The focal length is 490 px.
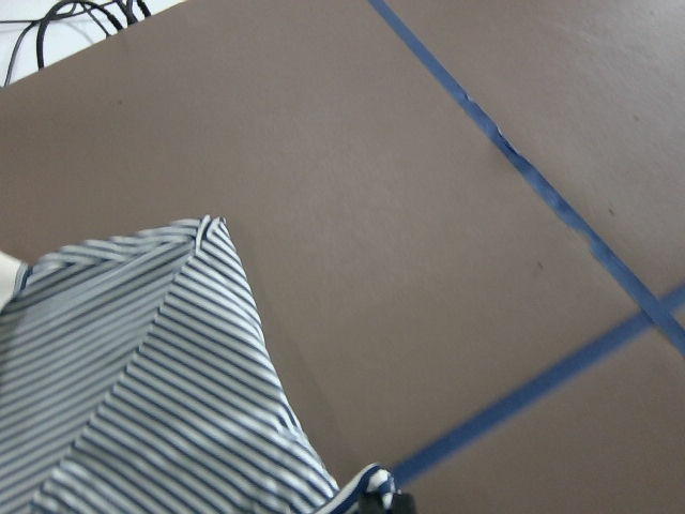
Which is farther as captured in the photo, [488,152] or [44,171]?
[44,171]

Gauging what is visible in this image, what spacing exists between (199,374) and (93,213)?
5.76 inches

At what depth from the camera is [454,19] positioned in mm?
383

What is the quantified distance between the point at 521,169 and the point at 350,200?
112 millimetres

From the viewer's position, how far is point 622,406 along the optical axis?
9.84 inches

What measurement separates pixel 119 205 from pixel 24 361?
0.379 feet

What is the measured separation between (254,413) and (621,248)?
0.23m

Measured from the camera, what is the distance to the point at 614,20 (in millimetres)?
362

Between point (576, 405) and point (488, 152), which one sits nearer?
point (576, 405)

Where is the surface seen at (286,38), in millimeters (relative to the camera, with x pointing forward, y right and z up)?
(397, -45, 175)

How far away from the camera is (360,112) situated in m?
0.35

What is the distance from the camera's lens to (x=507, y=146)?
1.071 ft

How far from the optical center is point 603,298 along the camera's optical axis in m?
0.28

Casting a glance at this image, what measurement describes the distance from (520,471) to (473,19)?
1.048 feet

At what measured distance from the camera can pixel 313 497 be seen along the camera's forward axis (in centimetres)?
24.6

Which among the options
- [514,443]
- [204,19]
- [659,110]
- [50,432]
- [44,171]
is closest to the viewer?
[514,443]

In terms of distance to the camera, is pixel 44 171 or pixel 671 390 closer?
pixel 671 390

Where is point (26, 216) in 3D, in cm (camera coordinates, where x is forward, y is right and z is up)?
(34.8, -22.4, 2.7)

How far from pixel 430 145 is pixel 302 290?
13.3 centimetres

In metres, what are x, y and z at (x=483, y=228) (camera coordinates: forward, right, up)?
(0.303, 0.086, 0.016)

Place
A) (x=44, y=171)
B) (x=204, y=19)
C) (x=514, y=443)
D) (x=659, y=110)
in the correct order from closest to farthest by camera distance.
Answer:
(x=514, y=443) < (x=659, y=110) < (x=44, y=171) < (x=204, y=19)

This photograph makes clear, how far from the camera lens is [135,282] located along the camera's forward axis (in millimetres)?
313

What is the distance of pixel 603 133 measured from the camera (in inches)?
12.68
